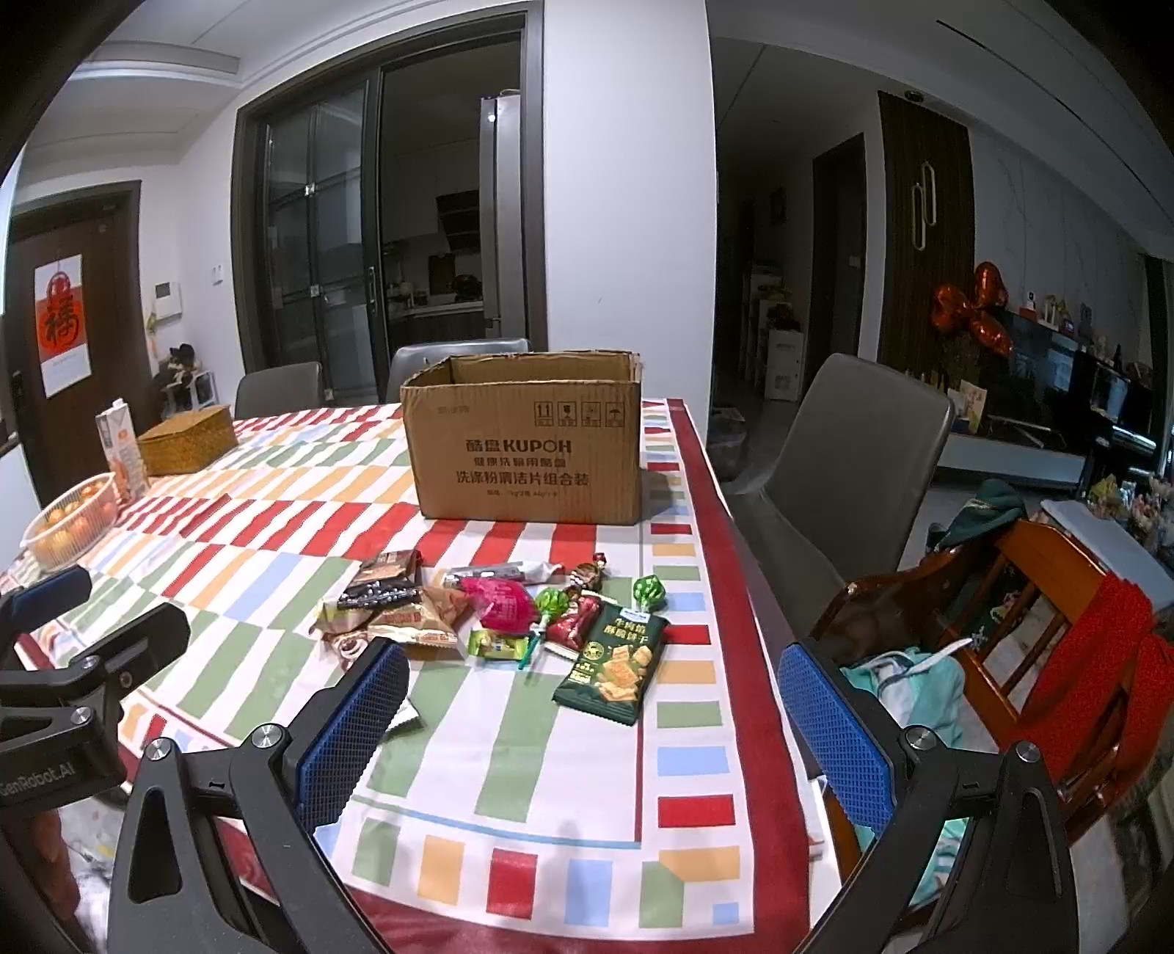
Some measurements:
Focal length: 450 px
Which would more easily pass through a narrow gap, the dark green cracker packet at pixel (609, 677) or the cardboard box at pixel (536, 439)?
the dark green cracker packet
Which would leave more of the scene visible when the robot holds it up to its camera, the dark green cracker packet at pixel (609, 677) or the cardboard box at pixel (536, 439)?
the dark green cracker packet
